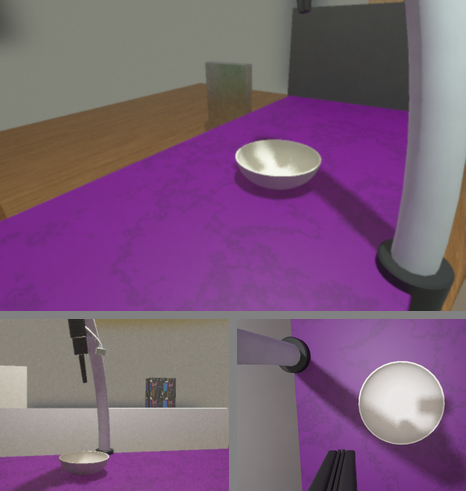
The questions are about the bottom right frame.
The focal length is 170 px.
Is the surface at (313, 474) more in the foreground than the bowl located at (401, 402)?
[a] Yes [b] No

b

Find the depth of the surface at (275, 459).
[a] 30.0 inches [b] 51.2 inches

a

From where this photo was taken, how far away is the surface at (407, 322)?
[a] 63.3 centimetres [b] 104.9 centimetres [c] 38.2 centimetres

c

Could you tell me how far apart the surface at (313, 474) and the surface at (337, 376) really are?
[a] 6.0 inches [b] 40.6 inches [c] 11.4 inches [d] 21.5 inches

c

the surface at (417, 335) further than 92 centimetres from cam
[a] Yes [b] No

b

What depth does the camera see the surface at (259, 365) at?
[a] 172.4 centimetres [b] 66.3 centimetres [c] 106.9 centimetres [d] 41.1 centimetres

b

